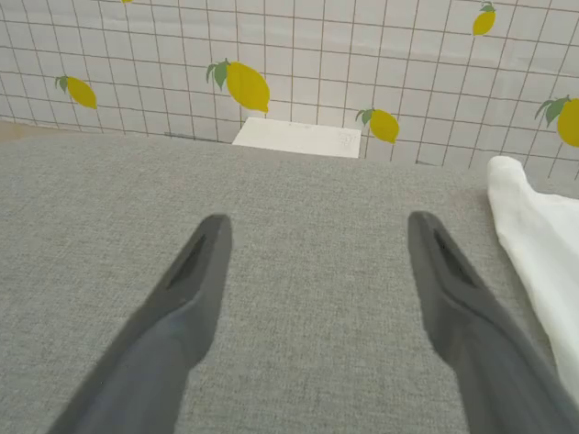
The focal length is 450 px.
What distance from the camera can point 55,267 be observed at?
23.9 centimetres

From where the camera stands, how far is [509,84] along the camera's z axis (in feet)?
2.458

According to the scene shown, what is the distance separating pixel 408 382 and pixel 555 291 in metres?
0.097

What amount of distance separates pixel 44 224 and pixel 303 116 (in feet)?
2.099

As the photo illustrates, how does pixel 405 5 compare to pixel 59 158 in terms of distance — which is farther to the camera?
pixel 405 5

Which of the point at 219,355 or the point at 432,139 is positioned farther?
the point at 432,139

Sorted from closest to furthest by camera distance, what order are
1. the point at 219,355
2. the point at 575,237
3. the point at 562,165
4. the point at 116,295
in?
1. the point at 219,355
2. the point at 116,295
3. the point at 575,237
4. the point at 562,165

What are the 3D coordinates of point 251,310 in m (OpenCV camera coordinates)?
(-0.018, 0.044, 0.215)

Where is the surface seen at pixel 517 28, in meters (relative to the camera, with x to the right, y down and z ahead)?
(0.365, -0.302, 0.694)

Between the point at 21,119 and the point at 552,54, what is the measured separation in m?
1.051

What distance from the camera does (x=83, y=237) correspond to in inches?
10.21

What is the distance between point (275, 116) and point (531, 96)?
0.458m

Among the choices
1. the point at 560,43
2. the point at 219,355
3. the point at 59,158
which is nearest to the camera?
the point at 219,355

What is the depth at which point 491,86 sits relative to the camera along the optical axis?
757 millimetres

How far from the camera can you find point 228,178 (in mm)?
314

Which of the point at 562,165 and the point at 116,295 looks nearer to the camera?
the point at 116,295

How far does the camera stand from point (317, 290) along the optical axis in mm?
225

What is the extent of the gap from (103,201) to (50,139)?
12.1cm

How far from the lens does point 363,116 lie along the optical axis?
32.77 inches

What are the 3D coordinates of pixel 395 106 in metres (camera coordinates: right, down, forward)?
(0.193, -0.202, 0.810)

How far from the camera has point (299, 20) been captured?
0.746 metres

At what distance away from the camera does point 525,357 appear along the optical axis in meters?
0.083

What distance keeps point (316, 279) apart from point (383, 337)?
0.150 feet
